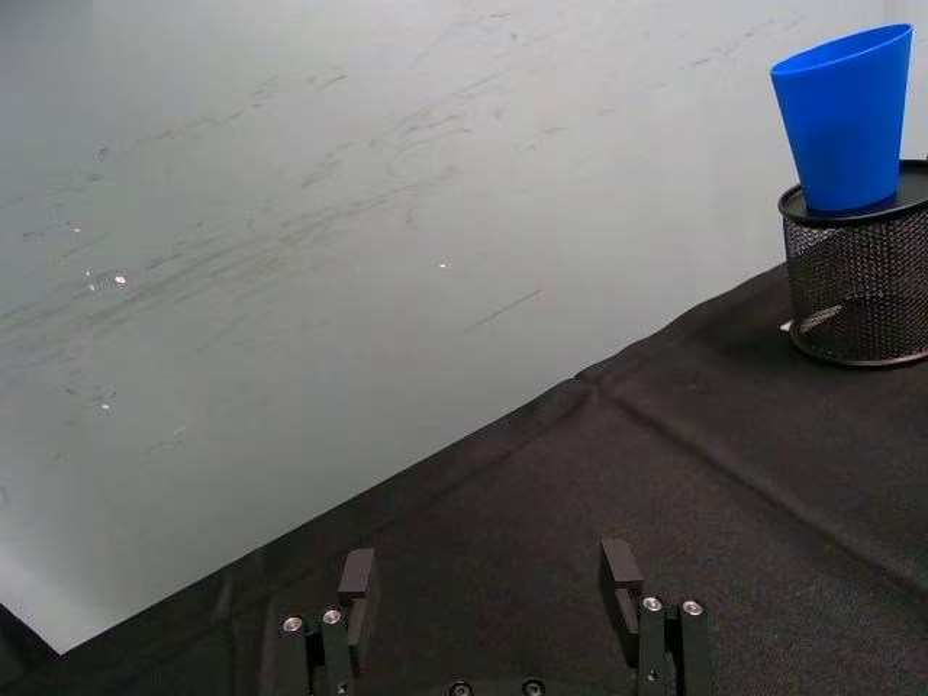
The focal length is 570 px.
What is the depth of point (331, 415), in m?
0.699
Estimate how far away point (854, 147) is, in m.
0.297
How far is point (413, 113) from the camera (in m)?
0.633
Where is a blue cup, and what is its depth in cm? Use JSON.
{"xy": [838, 87], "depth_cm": 28.5}
